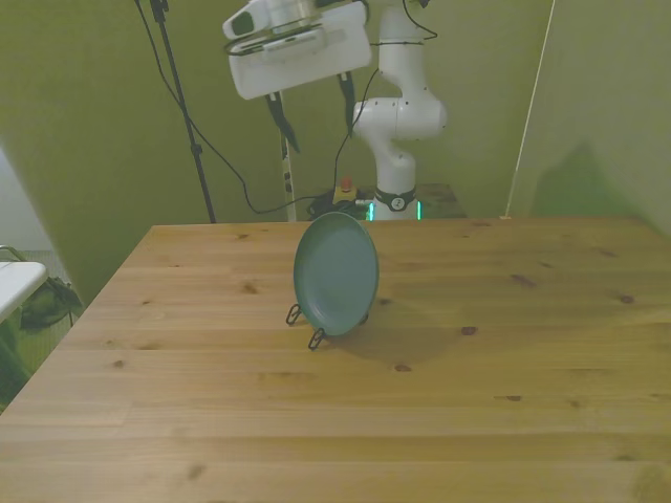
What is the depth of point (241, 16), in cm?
52.7
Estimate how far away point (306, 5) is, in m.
0.52
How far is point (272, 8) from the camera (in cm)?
51.6
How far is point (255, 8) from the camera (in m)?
0.52
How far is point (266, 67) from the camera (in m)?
0.57
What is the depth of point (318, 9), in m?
0.54
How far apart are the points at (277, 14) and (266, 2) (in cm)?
1.8
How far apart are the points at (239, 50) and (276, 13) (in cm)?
7.5
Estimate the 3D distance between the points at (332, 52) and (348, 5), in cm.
6.1
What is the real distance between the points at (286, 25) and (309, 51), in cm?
4.5
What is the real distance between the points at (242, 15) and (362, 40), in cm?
16.0
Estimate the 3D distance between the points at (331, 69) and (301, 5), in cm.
8.9
